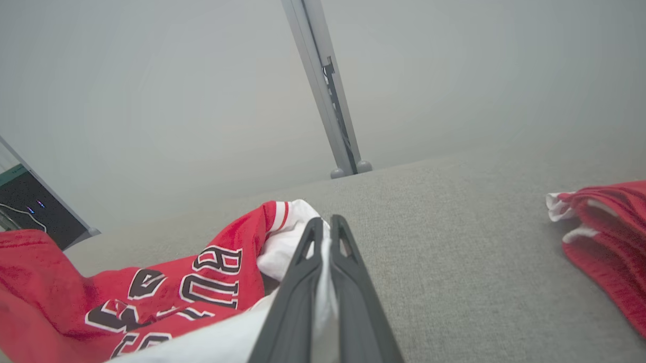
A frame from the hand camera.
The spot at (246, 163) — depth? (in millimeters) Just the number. 732
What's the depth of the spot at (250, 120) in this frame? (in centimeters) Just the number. 67.0
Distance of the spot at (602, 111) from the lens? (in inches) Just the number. 21.9
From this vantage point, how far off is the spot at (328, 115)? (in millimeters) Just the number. 648
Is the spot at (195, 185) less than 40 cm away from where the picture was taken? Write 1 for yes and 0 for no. 0
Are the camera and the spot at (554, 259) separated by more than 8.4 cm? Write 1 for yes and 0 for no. 1
